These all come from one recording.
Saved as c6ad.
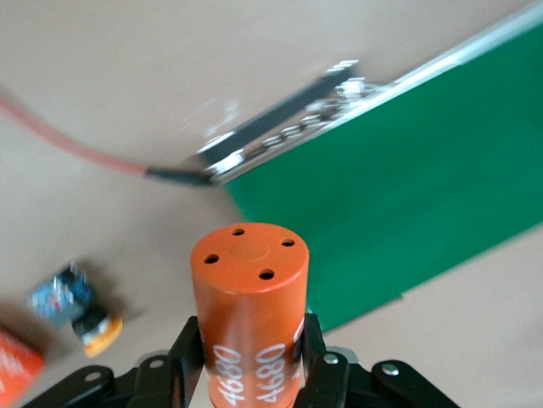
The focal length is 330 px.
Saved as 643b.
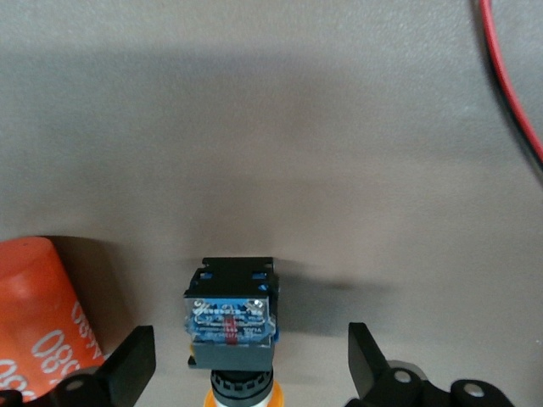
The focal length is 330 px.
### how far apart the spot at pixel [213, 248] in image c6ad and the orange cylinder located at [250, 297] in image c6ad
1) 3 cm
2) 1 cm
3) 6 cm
1) 3 cm

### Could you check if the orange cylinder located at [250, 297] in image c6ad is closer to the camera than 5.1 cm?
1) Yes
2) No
2) No

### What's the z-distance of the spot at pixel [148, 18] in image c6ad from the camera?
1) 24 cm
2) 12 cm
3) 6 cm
1) 24 cm

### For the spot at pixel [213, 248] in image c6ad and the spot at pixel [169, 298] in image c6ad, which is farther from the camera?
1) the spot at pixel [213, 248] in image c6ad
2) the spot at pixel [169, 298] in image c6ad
2) the spot at pixel [169, 298] in image c6ad

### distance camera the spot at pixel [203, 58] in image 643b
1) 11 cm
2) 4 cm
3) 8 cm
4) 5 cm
1) 11 cm

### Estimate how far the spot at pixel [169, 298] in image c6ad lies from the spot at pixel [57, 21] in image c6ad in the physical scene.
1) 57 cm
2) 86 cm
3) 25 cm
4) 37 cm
3) 25 cm

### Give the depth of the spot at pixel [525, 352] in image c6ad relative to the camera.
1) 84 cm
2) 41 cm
2) 41 cm

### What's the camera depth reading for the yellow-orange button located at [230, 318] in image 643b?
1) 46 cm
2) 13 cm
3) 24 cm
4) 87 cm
2) 13 cm

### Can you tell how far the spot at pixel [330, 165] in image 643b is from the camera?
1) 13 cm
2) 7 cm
1) 13 cm

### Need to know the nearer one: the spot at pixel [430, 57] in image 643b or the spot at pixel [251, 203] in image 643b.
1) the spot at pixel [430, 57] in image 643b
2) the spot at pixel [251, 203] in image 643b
1) the spot at pixel [430, 57] in image 643b

